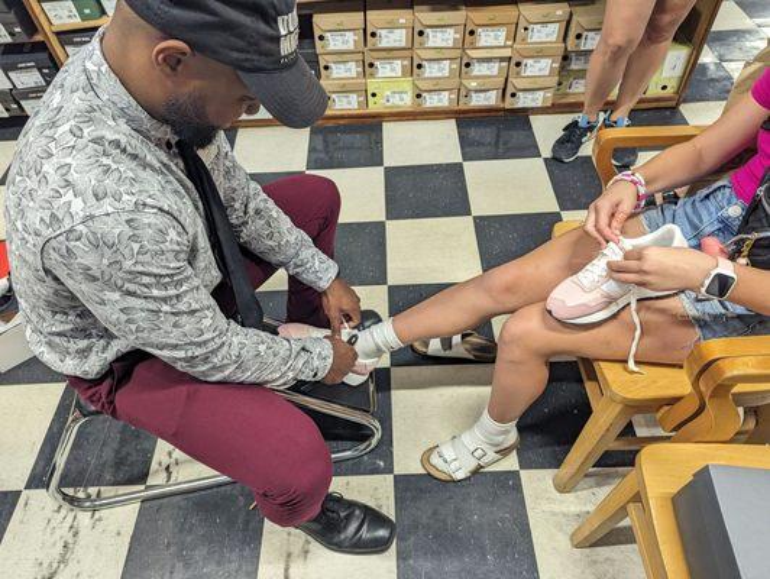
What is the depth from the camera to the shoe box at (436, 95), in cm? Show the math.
Edge pixels: (413, 93), (459, 93)
Actual size across the line of sight ≈ 18.5 cm
Size in pixels = 459 - 413 = 46 px
Focal length ≈ 520 px
Distance = focal length * actual size / size in pixels = 520 * 18.5 / 46 = 209.1 cm
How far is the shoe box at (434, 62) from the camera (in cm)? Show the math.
Edge pixels: (412, 64), (460, 64)
Actual size across the line of sight ≈ 18.6 cm
Size in pixels = 460 - 412 = 48 px
Distance = focal length * actual size / size in pixels = 520 * 18.6 / 48 = 201.5 cm
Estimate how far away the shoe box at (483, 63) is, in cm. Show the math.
Edge pixels: (461, 63), (509, 63)
Actual size across the line of sight ≈ 18.4 cm
Size in pixels = 509 - 461 = 48 px
Distance = focal length * actual size / size in pixels = 520 * 18.4 / 48 = 199.3 cm
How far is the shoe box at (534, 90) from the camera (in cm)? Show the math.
Edge pixels: (505, 91), (555, 90)
Actual size across the line of sight ≈ 20.2 cm
Size in pixels = sqrt((555 - 505)^2 + (91 - 90)^2) = 50 px
Distance = focal length * actual size / size in pixels = 520 * 20.2 / 50 = 210.1 cm
